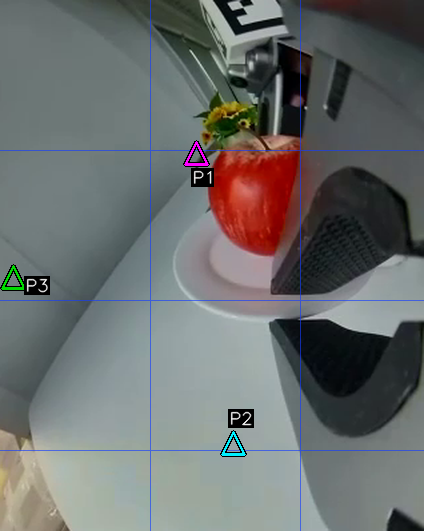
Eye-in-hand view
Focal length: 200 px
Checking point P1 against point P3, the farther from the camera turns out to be point P1.
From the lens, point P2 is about 4.4 inches away.
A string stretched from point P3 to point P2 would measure 20.8 inches.
